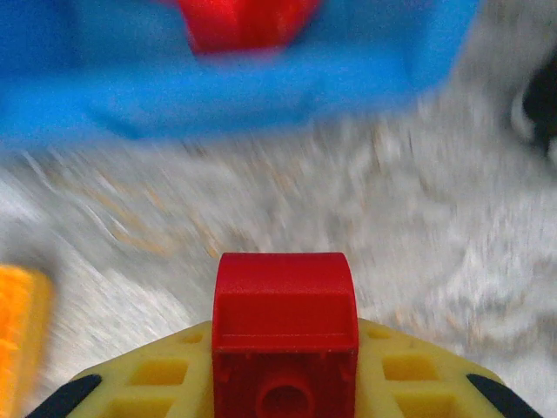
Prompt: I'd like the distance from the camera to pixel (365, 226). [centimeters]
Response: 16.3 centimeters

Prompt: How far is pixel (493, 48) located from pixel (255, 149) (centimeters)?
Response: 12.8 centimeters

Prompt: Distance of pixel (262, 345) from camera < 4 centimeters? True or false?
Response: false

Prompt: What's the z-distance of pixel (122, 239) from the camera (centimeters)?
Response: 15.8 centimeters

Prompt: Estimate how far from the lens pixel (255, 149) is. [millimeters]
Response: 162 millimeters

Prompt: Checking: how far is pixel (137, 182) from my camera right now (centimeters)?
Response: 15.9 centimeters

